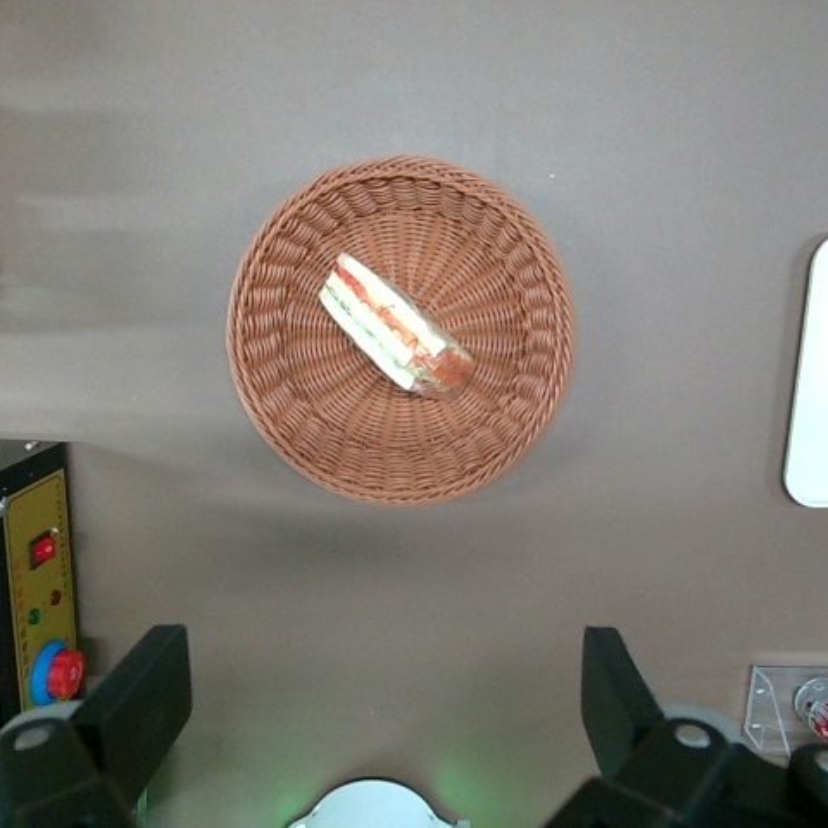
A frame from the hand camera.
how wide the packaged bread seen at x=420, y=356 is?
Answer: roughly 5.3 cm
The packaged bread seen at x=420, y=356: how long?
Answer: About 14.9 cm.
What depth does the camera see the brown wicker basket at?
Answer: Roughly 59.0 cm from the viewpoint.
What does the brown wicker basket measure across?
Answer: I'd put it at 29.0 cm.
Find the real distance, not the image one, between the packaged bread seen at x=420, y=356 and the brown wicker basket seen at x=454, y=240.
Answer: Estimated: 14.9 cm.
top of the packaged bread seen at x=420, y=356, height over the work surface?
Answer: It reaches 13.2 cm.
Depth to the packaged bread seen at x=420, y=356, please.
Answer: Approximately 49.6 cm.
